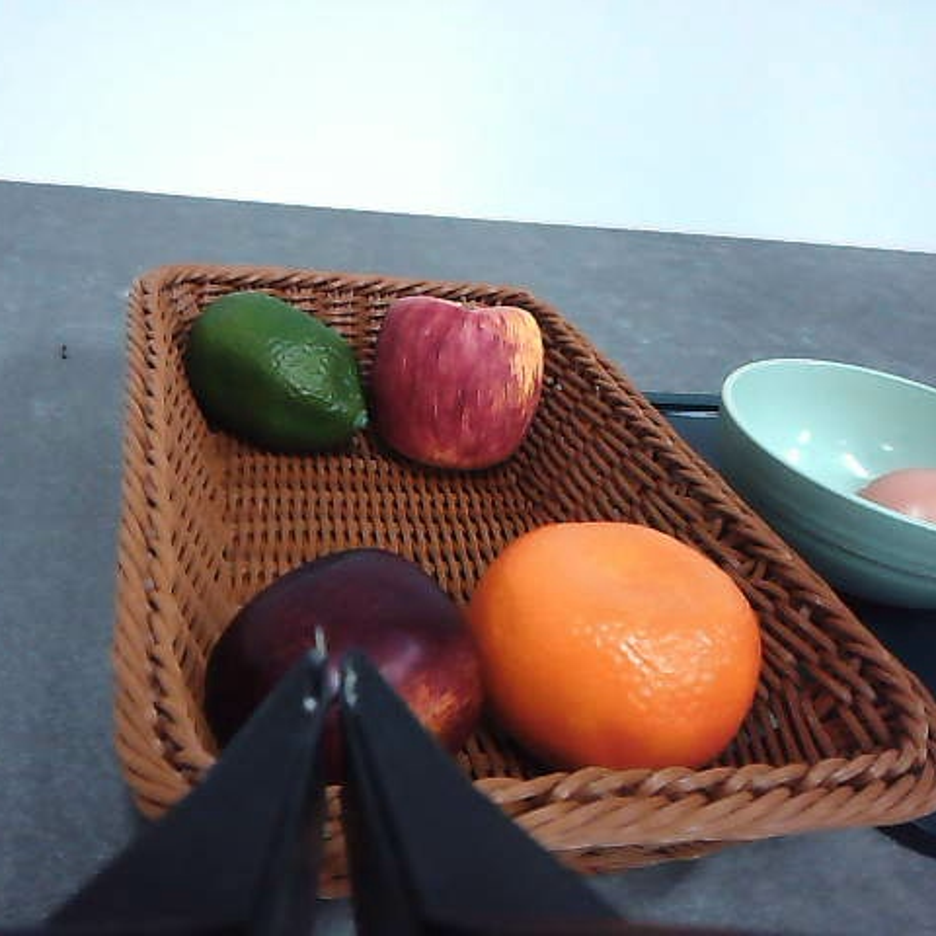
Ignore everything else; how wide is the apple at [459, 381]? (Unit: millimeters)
69 mm.

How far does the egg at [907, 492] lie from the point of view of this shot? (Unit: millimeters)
365 mm.

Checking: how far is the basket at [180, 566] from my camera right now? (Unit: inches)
9.3 in.

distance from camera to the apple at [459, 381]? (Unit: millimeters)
339 mm.

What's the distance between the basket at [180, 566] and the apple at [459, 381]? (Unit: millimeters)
148 mm.

